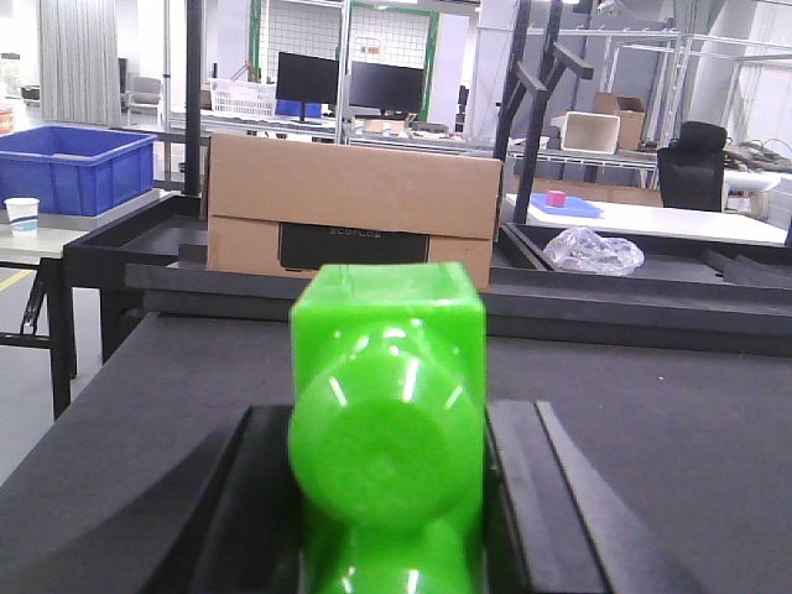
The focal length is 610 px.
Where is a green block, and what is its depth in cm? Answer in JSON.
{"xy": [386, 439], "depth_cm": 8.2}
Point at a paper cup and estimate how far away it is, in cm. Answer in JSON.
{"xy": [22, 209], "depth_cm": 135.4}
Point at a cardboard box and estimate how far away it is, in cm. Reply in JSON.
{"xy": [295, 207], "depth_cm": 94.8}
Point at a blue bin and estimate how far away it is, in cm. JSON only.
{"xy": [83, 172], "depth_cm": 143.4}
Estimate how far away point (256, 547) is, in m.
0.084
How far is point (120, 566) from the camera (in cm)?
6.6
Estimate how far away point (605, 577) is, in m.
0.066
